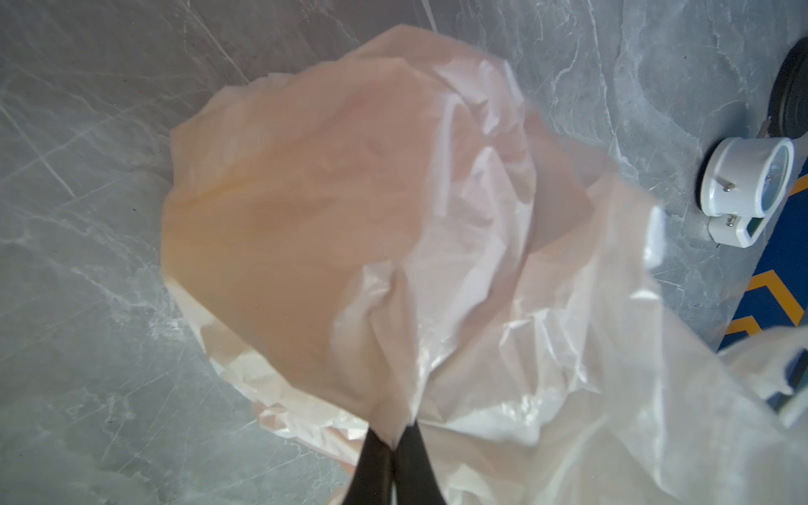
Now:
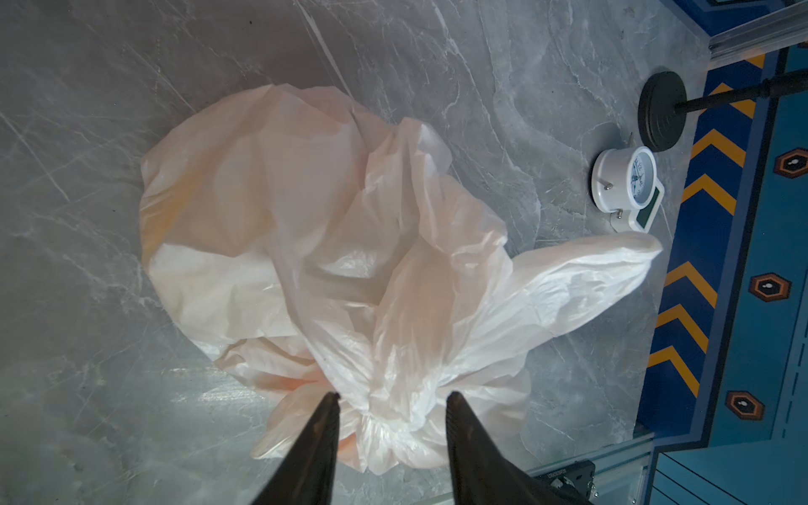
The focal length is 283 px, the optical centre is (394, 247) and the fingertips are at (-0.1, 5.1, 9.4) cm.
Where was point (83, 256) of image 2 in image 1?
[98, 269]
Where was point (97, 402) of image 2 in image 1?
[127, 436]
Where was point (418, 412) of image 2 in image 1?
out of view
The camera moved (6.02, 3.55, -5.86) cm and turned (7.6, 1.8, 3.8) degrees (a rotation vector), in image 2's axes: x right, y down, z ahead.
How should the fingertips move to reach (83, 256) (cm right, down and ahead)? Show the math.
In image 1: (98, 269)
Lens distortion: small
Without the rotation = (98, 269) rotated by (-7.6, -1.8, -3.8) degrees = (75, 330)
Parallax in y = 330 - 256 = 74 px
Pixels from centre = 330 - 247 = 83 px
Depth = (focal length * move down - pixels from centre * move ahead) / parallax = (283 * 3.55 - 83 * (-5.86)) / 74 = (1004.65 - (-486.38)) / 74 = 1491.03 / 74 = 20.1 cm
Right of the camera = (x - centre x) * depth / focal length = (83 - 394) * 20.1 / 283 = -22.1 cm
Down from the camera = (y - centre y) * depth / focal length = (256 - 247) * 20.1 / 283 = 0.6 cm
From the fingertips = (right, down, depth) - fingertips = (-22.1, 0.6, 20.1) - (-0.1, 5.1, 9.4) = (-22.0, -4.5, 10.7) cm
Would closing now pinch that exact spot? no
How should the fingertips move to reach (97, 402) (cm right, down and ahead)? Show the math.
In image 1: (127, 436)
Lens distortion: small
Without the rotation = (127, 436) rotated by (-7.6, -1.8, -3.8) degrees = (94, 525)
Parallax in y = 525 - 402 = 123 px
Pixels from centre = 525 - 247 = 278 px
Depth = (focal length * move down - pixels from centre * move ahead) / parallax = (283 * 3.55 - 278 * (-5.86)) / 123 = (1004.65 - (-1629.08)) / 123 = 2633.73 / 123 = 21.4 cm
Right of the camera ~ -22.4 cm
Down from the camera ~ 11.0 cm
From the fingertips = (right, down, depth) - fingertips = (-22.4, 11.0, 21.4) - (-0.1, 5.1, 9.4) = (-22.3, 5.9, 12.0) cm
Would closing now pinch that exact spot? no
